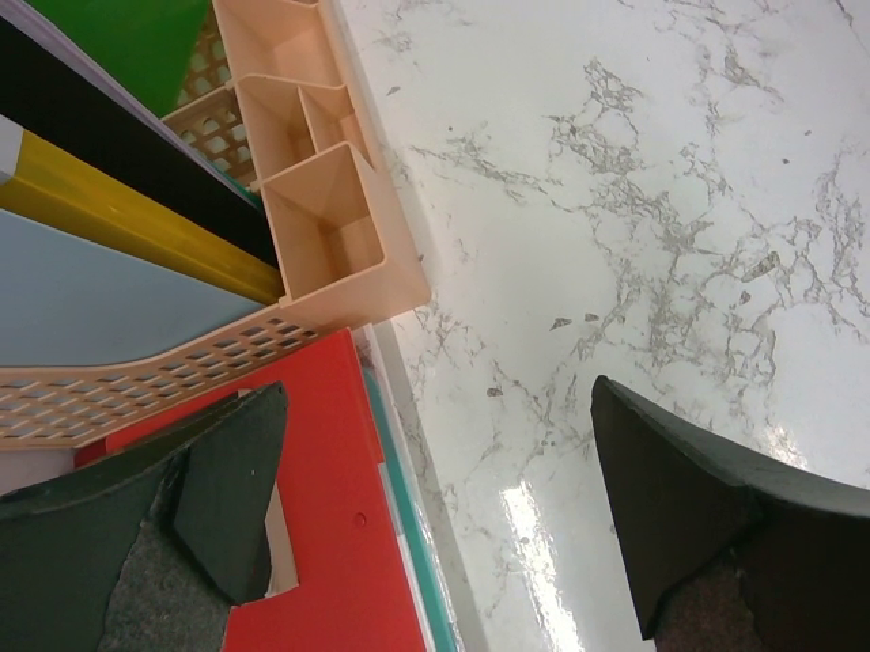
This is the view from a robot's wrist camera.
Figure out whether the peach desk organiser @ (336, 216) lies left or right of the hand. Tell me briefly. I'm going with left.
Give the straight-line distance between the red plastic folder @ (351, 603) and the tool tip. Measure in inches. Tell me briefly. Something like 8.7 inches.
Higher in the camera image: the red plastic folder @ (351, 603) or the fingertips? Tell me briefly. In the camera image, the fingertips appear higher than the red plastic folder @ (351, 603).
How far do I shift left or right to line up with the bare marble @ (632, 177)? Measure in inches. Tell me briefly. Probably 5.1 inches right.
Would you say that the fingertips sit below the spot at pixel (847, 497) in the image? No.
